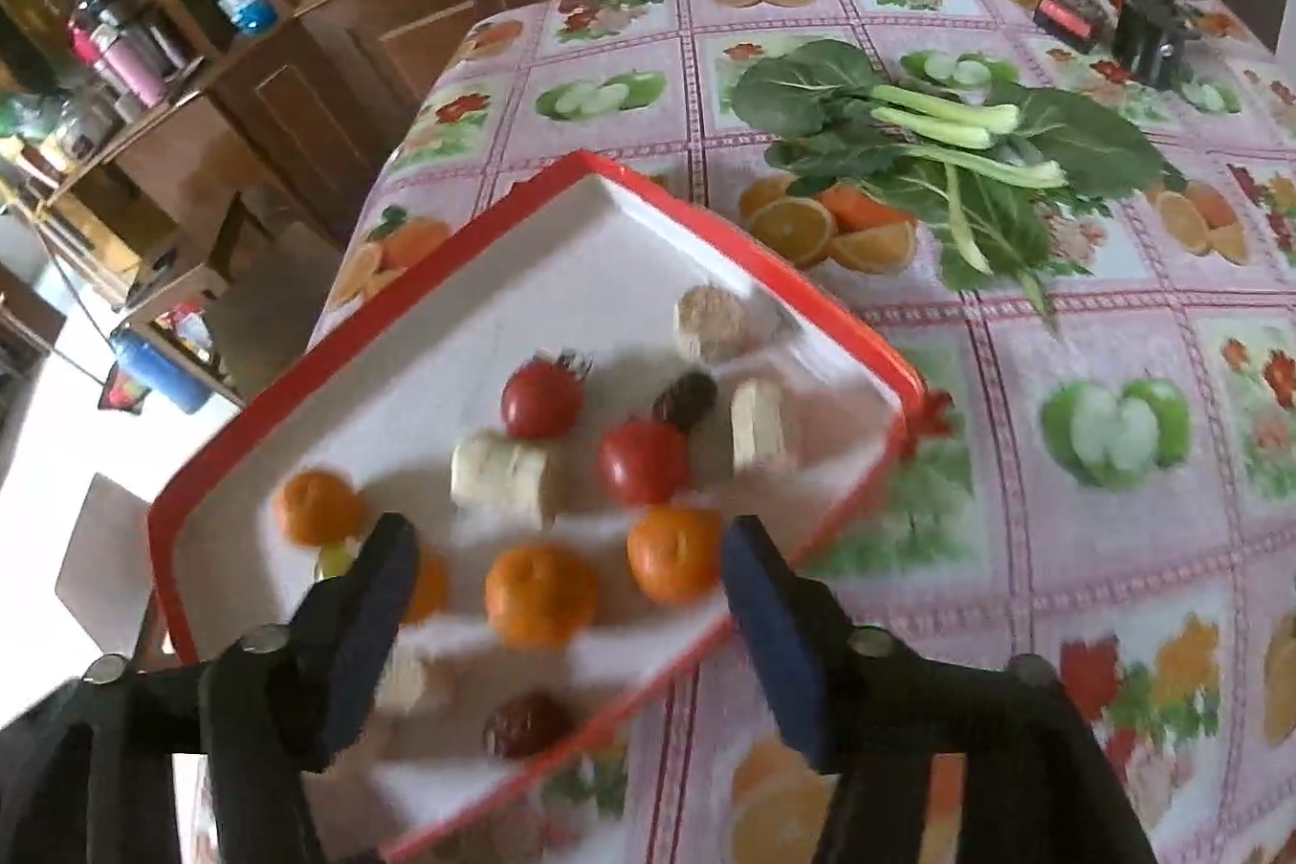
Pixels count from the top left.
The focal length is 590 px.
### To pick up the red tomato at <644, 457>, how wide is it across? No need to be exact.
It's about 30 millimetres across.

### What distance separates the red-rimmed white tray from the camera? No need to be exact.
Approximately 274 millimetres.

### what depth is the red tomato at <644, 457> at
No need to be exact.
The camera is 186 millimetres from the red tomato at <644, 457>.

